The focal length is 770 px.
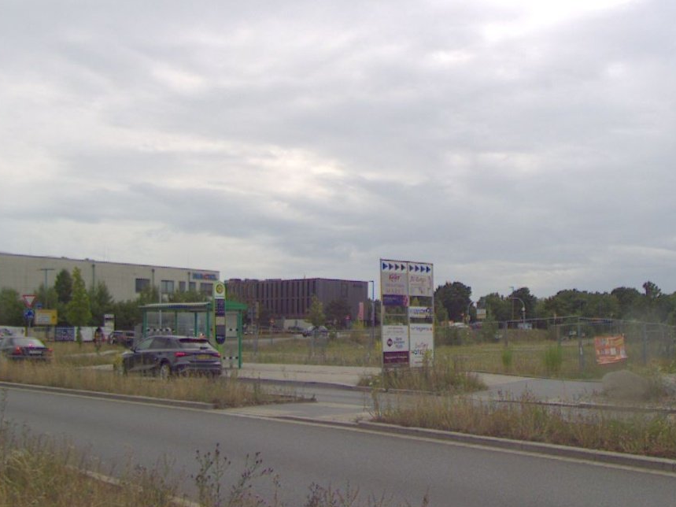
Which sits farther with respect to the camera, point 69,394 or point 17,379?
point 17,379

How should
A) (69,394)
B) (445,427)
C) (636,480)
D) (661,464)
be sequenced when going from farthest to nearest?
(69,394), (445,427), (661,464), (636,480)

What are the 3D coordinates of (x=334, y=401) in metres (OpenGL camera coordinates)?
(-0.07, -2.74, -14.75)

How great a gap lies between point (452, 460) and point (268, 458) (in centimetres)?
214

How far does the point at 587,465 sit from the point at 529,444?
1305mm

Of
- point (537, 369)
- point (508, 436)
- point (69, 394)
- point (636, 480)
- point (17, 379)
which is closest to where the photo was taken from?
point (636, 480)

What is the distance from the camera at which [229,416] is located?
12589mm

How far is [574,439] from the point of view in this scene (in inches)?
360

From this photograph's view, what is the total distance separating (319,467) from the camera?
8.27 metres

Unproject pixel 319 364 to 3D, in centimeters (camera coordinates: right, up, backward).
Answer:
(-65, -376, -2695)

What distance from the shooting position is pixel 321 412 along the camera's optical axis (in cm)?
1237

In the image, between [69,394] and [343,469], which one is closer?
[343,469]

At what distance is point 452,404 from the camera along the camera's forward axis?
11.3 meters

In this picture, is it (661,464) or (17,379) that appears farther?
(17,379)

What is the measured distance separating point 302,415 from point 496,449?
13.9 feet

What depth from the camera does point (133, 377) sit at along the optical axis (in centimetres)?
1876

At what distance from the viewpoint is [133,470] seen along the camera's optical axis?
8.37 meters

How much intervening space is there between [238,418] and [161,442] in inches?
94.2

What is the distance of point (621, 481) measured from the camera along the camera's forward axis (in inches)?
287

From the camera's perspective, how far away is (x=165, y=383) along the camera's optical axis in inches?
659

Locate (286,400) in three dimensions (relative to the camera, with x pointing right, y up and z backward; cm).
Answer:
(-102, -278, -1513)

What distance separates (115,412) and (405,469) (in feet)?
24.1

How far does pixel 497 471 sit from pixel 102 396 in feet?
35.9
